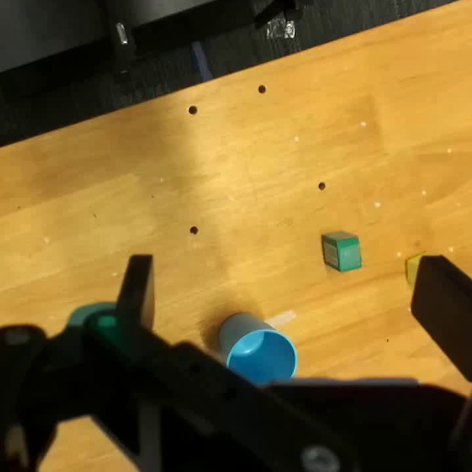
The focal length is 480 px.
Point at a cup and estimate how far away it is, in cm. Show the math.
Location: (262, 356)
Opposite edges: (220, 327), (295, 375)
Apparent span = sqrt((295 - 220)^2 + (375 - 327)^2) = 89 px
Physical span ≈ 10.4 cm
Depth = focal length * physical span / apparent span = 480 * 10.4 / 89 = 56.1 cm
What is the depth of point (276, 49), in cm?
120.6
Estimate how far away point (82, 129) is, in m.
0.536
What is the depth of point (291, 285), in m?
0.613
